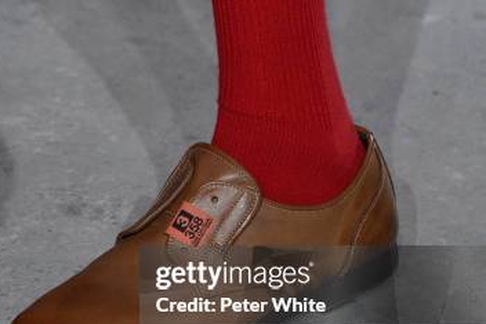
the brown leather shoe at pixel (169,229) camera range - 1.50m
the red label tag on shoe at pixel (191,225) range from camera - 1.49m
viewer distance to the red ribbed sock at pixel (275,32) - 1.48m
